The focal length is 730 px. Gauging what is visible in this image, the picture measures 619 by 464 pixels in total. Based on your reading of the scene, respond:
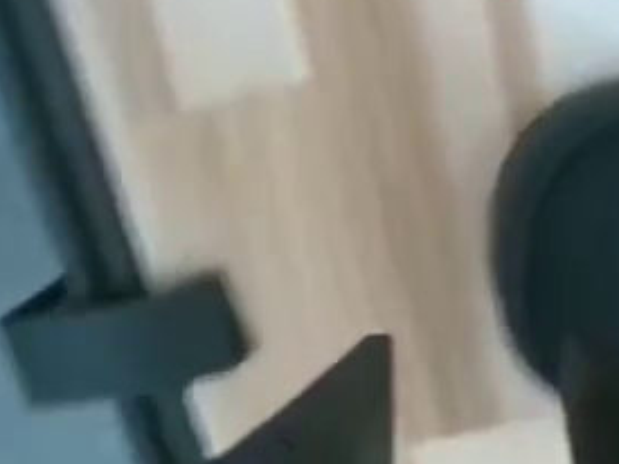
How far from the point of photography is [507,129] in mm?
169

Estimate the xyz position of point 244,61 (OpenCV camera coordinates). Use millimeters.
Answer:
(-15, -39, 174)

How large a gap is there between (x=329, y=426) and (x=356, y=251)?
11.0 centimetres

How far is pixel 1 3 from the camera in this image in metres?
0.177

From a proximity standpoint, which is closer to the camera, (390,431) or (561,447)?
(390,431)

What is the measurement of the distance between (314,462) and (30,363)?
0.147 metres

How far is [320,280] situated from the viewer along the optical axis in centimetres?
18.6

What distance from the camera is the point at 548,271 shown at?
153 millimetres

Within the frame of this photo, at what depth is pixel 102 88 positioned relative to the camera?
180 millimetres

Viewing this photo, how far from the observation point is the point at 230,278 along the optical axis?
0.189 m

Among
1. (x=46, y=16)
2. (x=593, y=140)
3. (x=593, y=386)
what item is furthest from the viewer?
(x=46, y=16)

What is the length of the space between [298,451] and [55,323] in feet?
0.448

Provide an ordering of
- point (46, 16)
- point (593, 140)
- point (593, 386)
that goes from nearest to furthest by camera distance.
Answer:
point (593, 386)
point (593, 140)
point (46, 16)

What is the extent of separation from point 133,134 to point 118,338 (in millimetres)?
50

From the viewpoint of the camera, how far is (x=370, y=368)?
0.296ft

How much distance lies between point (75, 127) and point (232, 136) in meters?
0.038

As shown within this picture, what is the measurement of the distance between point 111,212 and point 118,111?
0.083 ft

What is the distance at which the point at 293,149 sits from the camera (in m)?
0.178

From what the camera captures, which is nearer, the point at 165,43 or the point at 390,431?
the point at 390,431

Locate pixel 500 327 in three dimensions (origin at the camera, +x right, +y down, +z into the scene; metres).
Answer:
(0.049, 0.025, 0.183)

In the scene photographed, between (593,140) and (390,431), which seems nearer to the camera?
(390,431)

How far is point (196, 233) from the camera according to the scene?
18.7 cm

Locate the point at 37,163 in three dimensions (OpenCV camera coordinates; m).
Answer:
(-0.065, -0.017, 0.188)
